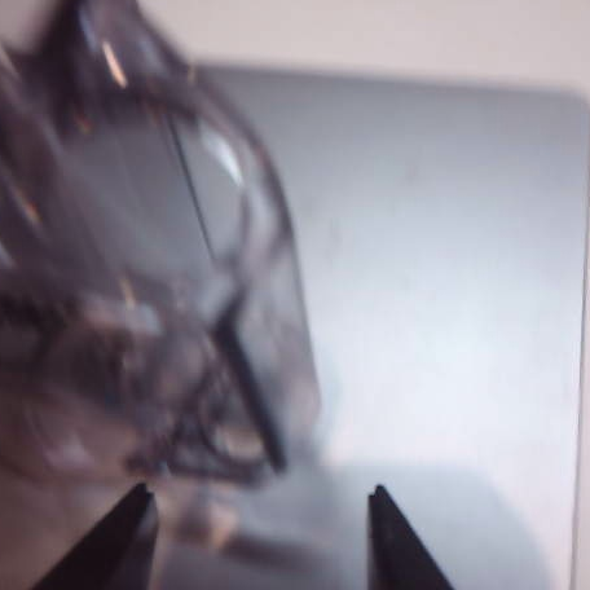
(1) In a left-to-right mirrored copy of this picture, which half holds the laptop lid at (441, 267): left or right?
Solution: Left.
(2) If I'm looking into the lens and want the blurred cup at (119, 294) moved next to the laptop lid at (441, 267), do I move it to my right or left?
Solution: Left.
